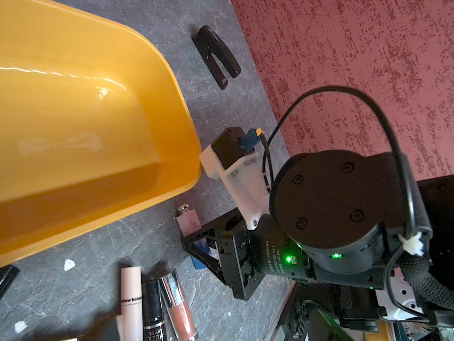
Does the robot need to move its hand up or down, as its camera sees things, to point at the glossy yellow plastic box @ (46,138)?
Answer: up
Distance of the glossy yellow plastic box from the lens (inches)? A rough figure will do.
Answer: 8 in
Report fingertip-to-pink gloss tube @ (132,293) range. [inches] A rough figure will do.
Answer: 6 in
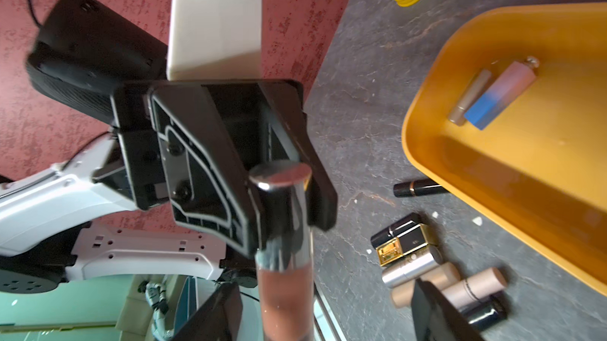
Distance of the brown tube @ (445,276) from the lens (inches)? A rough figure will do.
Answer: 11 in
